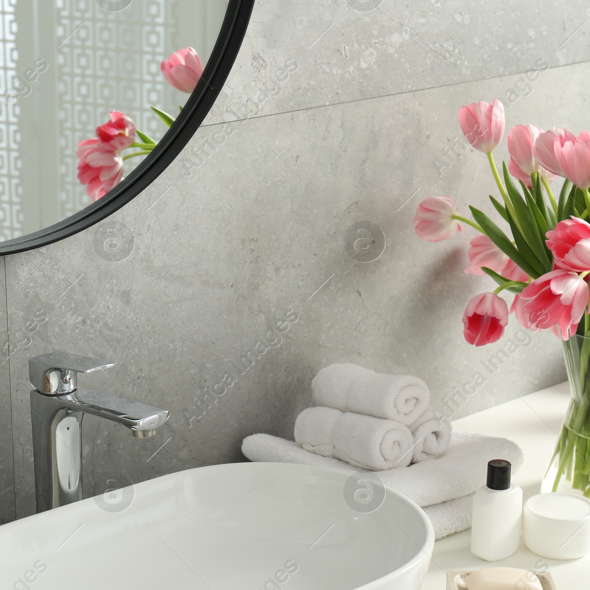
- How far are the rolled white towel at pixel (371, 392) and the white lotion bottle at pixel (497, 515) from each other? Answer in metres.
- 0.2 meters.
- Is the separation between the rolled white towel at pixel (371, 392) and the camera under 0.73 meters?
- No.
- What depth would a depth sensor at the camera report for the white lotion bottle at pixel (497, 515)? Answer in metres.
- 1.7 meters.
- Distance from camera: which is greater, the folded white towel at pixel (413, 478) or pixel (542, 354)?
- Pixel (542, 354).
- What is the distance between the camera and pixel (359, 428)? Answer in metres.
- 1.7 meters.
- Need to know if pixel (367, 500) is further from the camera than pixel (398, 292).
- No.
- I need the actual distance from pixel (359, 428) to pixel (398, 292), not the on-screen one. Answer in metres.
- 0.3 meters.
